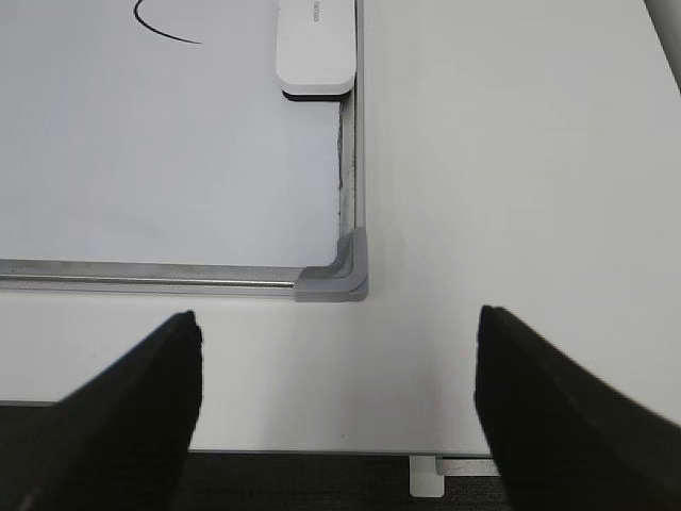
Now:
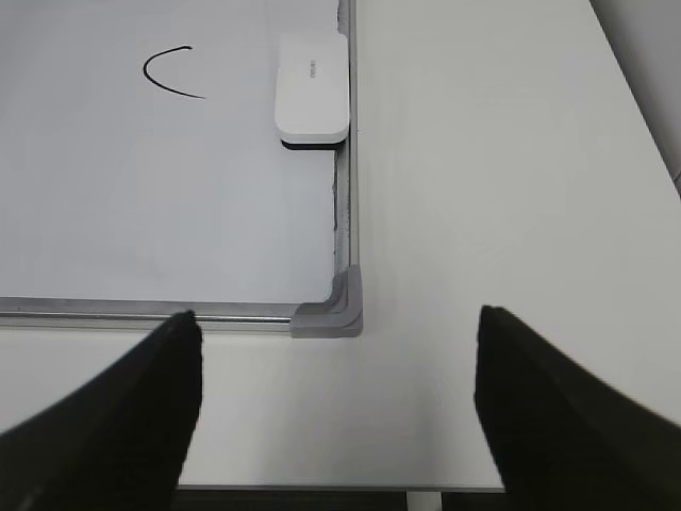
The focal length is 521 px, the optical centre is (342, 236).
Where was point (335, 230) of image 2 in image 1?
[340, 189]
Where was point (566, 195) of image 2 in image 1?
[583, 151]
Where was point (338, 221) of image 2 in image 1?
[343, 180]
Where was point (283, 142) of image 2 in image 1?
[284, 92]
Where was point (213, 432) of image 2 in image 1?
[216, 397]
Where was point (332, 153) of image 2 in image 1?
[337, 105]
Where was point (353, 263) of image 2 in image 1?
[359, 225]
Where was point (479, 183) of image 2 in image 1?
[492, 138]
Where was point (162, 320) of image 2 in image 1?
[161, 284]
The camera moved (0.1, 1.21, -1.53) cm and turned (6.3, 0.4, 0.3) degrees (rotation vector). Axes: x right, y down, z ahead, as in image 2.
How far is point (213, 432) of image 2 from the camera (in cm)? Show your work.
In image 1: (216, 397)
Lens distortion: small
Without the rotation = (216, 397) rotated by (-6.3, -0.4, -0.3) degrees = (208, 463)
Parallax in y = 463 - 432 = 31 px
Pixels from centre = 463 - 236 = 227 px
Depth = (focal length * move down - pixels from centre * move ahead) / parallax = (521 * 1.21 - 227 * (-1.53)) / 31 = (630.41 - (-347.31)) / 31 = 977.72 / 31 = 31.5 cm
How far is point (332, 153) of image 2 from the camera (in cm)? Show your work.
In image 1: (337, 105)
Lens distortion: small
Without the rotation = (337, 105) rotated by (-6.3, -0.4, -0.3) degrees = (333, 165)
Parallax in y = 165 - 153 = 12 px
Pixels from centre = 165 - 236 = -71 px
Depth = (focal length * move down - pixels from centre * move ahead) / parallax = (521 * 1.21 - (-71) * (-1.53)) / 12 = (630.41 - 108.63) / 12 = 521.78 / 12 = 43.5 cm
